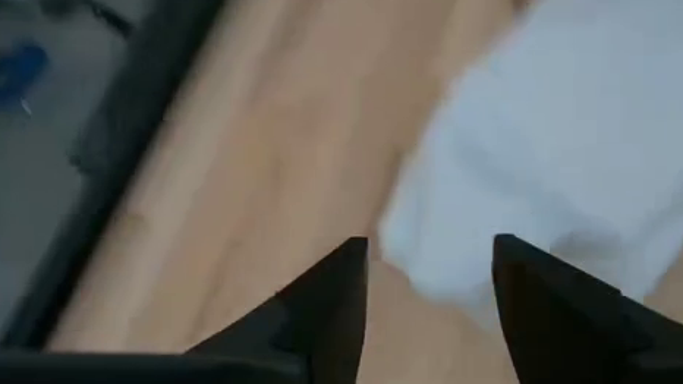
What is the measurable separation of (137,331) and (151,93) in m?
0.17

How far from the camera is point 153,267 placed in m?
0.32

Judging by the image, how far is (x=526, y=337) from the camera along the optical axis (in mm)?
83

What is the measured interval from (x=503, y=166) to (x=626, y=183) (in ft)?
0.20

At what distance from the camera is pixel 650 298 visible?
0.21 meters

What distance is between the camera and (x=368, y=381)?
0.25 m

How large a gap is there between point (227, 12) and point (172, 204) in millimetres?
163

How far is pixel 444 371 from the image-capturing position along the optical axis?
235 millimetres

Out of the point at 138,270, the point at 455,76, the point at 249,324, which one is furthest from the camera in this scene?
the point at 138,270

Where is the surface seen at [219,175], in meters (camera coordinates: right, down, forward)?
(-0.082, -0.012, 0.333)

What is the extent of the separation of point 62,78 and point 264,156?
5.804 ft

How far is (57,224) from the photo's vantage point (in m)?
1.51

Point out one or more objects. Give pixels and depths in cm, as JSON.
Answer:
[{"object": "napkin", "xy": [606, 129], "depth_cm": 23.4}]

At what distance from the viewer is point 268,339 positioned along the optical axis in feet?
0.20

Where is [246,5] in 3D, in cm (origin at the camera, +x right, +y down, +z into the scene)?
(-7.5, -15.1, 38.7)

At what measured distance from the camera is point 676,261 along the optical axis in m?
0.21

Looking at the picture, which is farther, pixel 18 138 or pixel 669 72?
pixel 18 138
